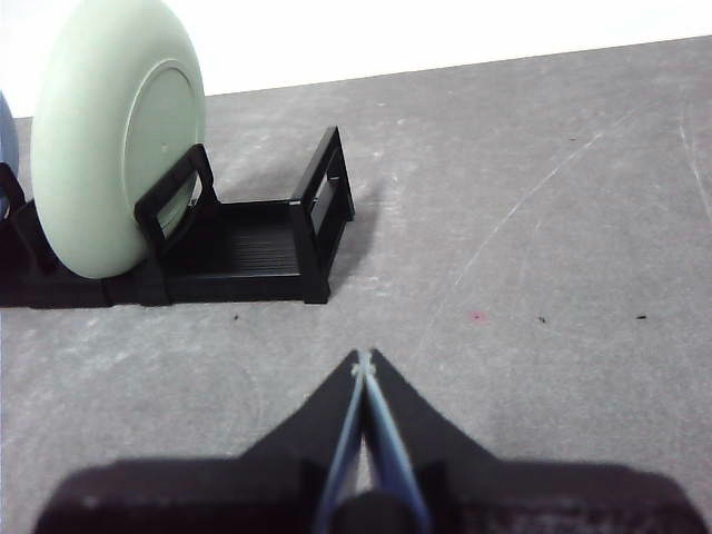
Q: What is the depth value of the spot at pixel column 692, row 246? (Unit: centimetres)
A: 32.8
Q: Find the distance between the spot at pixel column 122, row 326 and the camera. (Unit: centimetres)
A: 35.5
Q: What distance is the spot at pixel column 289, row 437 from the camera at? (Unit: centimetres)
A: 8.5
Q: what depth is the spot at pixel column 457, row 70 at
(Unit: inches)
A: 27.8
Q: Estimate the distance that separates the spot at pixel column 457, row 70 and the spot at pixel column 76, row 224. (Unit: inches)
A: 22.4
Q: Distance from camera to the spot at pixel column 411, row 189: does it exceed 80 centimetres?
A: No
